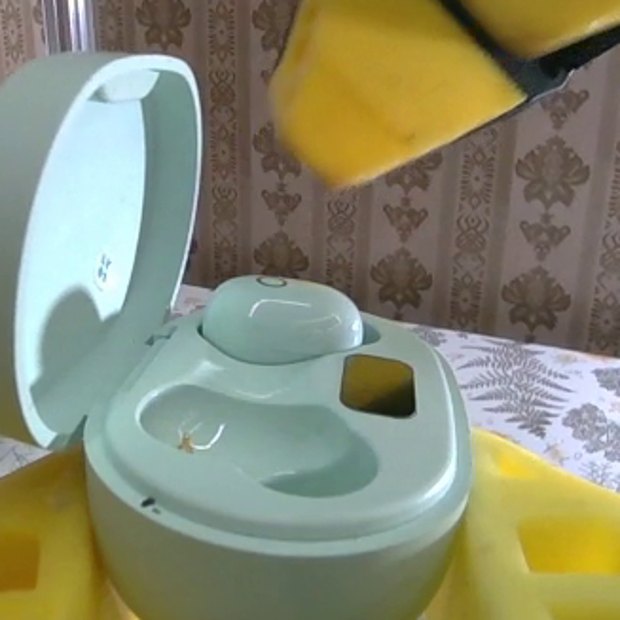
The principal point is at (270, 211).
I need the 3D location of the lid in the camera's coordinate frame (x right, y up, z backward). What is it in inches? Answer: (-0.9, 0.0, -3.2)
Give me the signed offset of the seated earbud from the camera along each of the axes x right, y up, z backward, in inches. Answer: (0.0, -0.5, -3.7)
